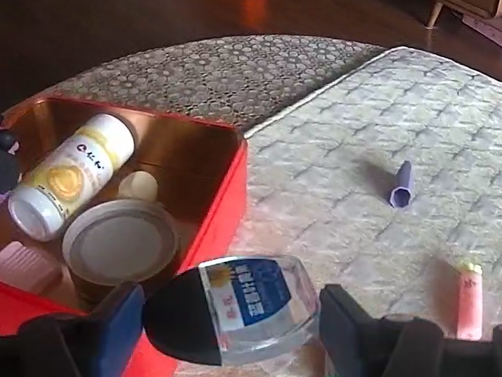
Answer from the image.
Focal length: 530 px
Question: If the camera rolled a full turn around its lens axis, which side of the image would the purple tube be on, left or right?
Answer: Right

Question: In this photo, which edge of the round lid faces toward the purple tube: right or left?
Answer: Right

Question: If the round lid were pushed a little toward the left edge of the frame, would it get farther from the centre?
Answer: Yes

